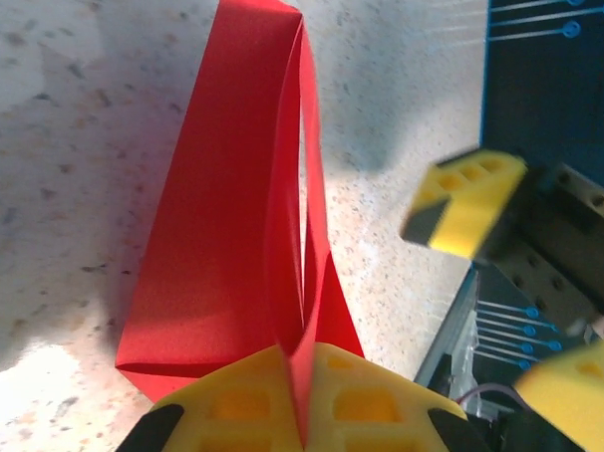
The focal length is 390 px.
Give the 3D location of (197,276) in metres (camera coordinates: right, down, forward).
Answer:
(-0.031, 0.015, 0.115)

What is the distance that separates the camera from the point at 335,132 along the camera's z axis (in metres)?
0.20

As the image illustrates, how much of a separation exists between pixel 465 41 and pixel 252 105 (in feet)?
1.22

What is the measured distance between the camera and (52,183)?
89mm

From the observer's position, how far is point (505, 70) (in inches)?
21.66

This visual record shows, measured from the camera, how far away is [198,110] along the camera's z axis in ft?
0.39

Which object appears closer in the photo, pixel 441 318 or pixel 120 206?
pixel 120 206

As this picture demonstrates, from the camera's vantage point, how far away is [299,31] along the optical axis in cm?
12.7

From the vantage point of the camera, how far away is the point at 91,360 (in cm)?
10.3

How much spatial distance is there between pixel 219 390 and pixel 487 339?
0.74m

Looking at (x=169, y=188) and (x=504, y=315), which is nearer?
(x=169, y=188)

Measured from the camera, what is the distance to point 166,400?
6.4cm

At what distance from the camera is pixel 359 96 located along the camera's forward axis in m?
0.21

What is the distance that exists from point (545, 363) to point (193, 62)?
0.14 metres

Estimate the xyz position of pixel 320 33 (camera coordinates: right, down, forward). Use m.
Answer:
(0.008, -0.087, 0.174)

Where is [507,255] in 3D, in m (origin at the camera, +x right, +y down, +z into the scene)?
(0.112, 0.016, 0.210)

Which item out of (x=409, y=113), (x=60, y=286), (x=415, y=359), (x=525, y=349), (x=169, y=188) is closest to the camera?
(x=60, y=286)

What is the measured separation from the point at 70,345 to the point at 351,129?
16.4 centimetres

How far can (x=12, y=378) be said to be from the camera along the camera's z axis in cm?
8.8

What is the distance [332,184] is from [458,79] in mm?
279

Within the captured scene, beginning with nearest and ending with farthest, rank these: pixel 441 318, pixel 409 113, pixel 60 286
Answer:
1. pixel 60 286
2. pixel 409 113
3. pixel 441 318

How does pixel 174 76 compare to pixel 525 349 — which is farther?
pixel 525 349

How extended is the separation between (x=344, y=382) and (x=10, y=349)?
0.07 metres
